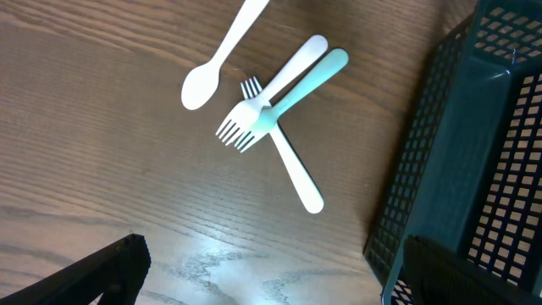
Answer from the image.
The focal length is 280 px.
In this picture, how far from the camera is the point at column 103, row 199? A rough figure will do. Around 293 mm.
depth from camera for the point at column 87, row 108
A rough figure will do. The depth is 292 mm.
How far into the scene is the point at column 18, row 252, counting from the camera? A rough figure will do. 289 mm or so.
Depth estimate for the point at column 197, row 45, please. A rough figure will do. 298 mm.
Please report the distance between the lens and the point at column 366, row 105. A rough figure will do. 309 mm.
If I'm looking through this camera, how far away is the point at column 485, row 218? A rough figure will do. That's 290 mm.
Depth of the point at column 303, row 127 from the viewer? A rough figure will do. The camera is 305 mm from the point at column 303, row 127.
